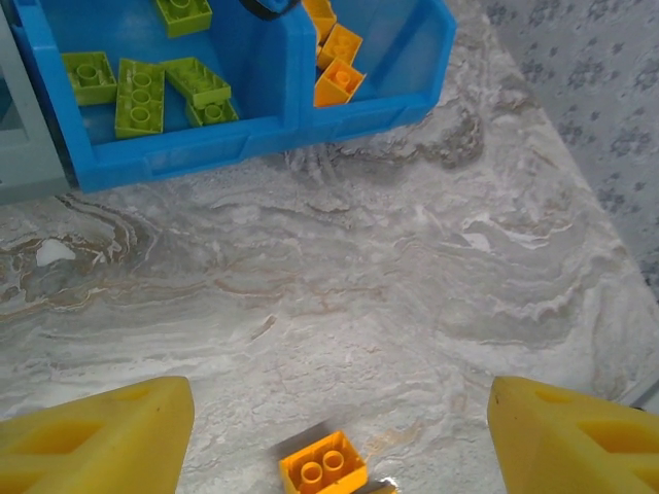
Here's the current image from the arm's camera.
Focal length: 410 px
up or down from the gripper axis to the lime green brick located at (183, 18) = up
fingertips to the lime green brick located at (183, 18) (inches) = 14.4
